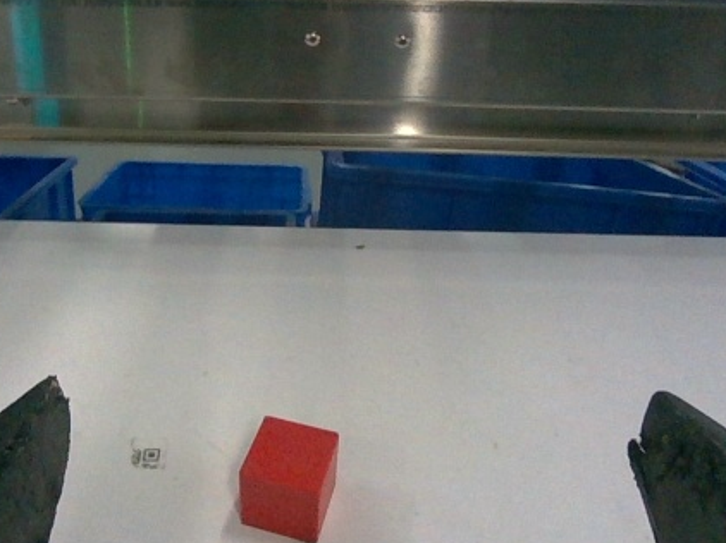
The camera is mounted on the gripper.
Q1. If a box is put right beside the small printed marker at 143,456 on its right-hand side in the picture, is it horizontally closer to the magnetic block at 289,478 than the small printed marker at 143,456 is?
A1. yes

Q2. If I exchange the positions of the small printed marker at 143,456 and the magnetic block at 289,478, which way does the small printed marker at 143,456 travel in this photo, right or left?
A2. right

